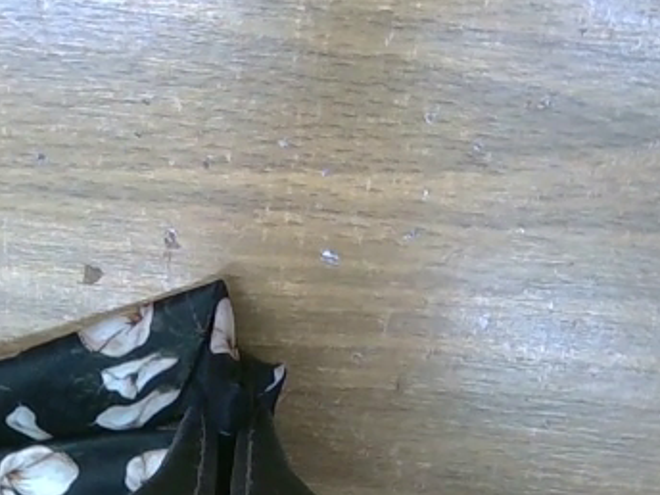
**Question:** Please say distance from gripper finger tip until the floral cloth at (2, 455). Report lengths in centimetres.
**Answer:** 5.1

